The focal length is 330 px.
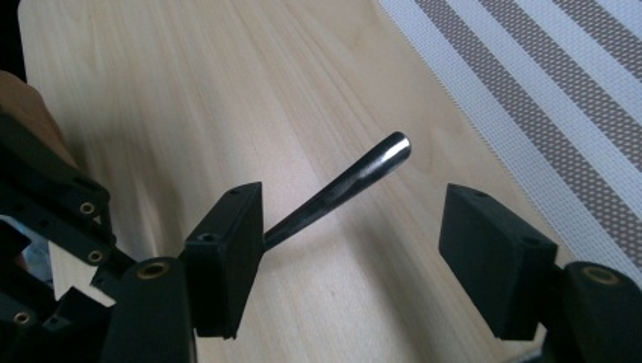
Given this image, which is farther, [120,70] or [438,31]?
[120,70]

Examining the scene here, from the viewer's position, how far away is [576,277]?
0.203ft

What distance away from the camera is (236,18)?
213 millimetres

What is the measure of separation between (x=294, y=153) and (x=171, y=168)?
83 millimetres

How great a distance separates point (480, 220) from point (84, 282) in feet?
0.755

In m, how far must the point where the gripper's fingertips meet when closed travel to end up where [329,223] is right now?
0.050

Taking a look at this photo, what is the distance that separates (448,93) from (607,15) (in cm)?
7.0

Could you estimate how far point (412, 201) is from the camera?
0.490ft

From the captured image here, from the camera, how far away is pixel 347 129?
0.169m

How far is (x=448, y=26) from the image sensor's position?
16.2cm

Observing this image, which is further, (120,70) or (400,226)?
(120,70)

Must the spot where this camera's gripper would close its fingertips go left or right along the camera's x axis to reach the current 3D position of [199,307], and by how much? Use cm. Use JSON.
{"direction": "left", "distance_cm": 3.5}

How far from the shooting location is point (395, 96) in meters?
0.164

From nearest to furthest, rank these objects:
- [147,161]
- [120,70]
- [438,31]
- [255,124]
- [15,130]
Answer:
[15,130], [438,31], [255,124], [147,161], [120,70]

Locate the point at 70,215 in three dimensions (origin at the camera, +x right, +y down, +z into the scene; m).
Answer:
(-0.107, 0.015, 0.139)

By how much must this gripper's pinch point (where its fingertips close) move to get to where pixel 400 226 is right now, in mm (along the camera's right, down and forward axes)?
(27, 14, 36)

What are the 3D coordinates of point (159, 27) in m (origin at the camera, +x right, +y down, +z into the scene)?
(-0.117, -0.112, 0.238)

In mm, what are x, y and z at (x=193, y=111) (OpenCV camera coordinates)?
(-81, -44, 208)

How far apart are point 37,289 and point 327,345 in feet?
0.433

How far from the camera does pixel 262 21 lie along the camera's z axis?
205 mm

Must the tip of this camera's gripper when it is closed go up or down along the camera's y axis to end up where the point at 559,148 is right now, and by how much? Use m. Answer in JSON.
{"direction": "up", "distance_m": 0.020}

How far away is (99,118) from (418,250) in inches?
9.28

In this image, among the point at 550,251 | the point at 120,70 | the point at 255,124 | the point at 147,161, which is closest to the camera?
the point at 550,251

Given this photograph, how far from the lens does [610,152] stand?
0.128m

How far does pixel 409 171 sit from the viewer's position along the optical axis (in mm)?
153

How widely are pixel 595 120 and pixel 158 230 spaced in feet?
0.734

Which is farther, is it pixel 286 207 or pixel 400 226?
pixel 286 207
